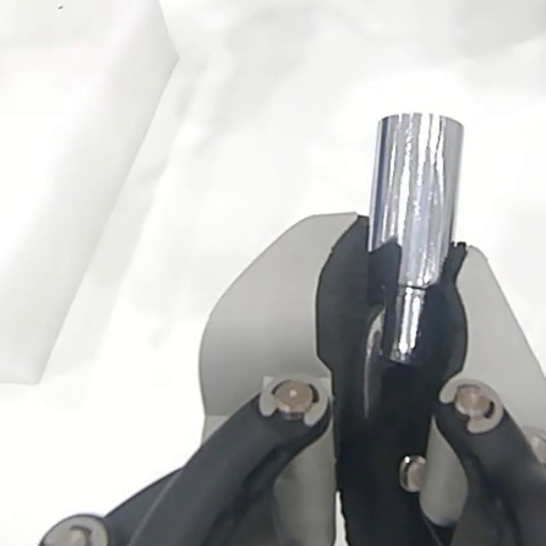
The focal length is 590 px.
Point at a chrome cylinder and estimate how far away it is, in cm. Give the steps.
Pixel: (415, 151)
Opposite edges: (370, 234), (452, 242)
Size in the image = √((452 - 370)² + (242 - 234)²) = 82 px
True size ≈ 1.7 cm
Depth = focal length × true size / size in the image = 590 × 1.7 / 82 = 12.2 cm
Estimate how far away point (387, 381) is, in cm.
11.0
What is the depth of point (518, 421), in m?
0.095
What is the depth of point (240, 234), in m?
0.300
